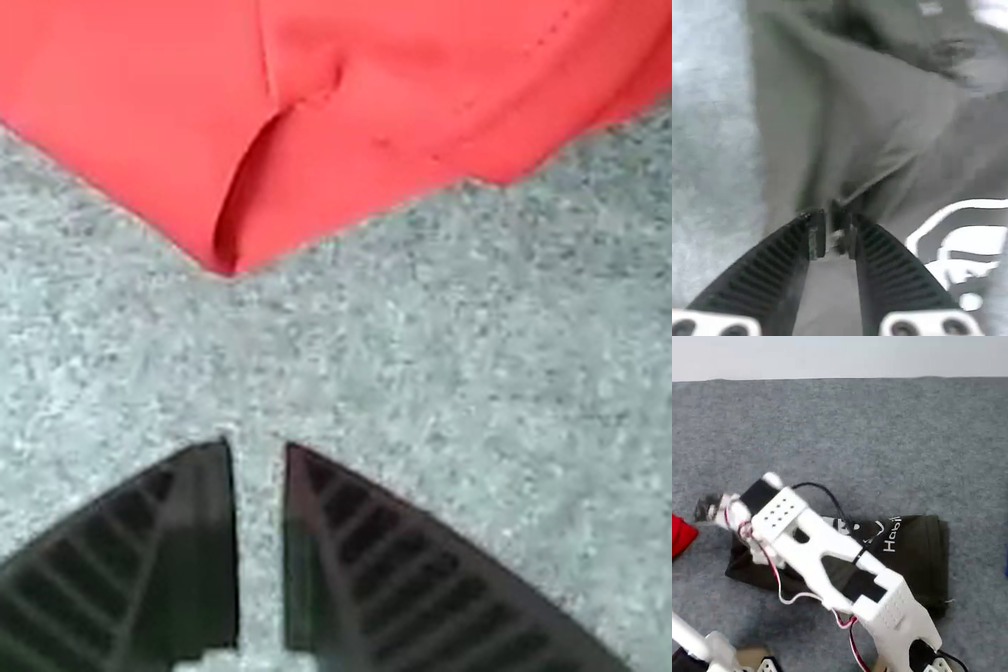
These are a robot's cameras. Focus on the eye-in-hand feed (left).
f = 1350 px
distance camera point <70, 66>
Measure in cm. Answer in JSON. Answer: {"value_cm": 22}
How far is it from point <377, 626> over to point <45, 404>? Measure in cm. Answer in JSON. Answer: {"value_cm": 17}
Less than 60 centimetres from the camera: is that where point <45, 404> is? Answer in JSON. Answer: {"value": true}
